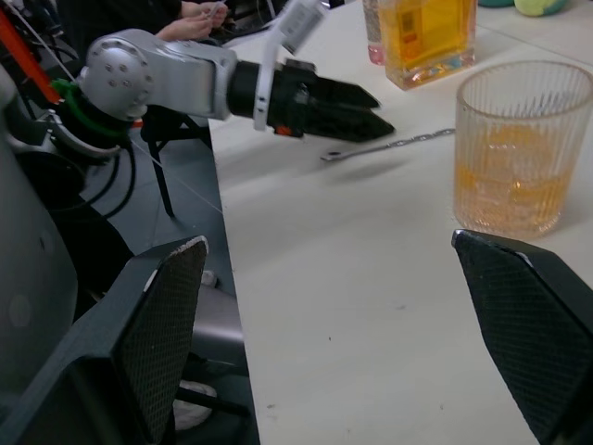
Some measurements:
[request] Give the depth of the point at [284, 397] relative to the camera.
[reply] 20.7 cm.
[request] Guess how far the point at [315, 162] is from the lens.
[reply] 36.4 cm.
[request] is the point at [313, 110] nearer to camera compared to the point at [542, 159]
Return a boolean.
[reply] False
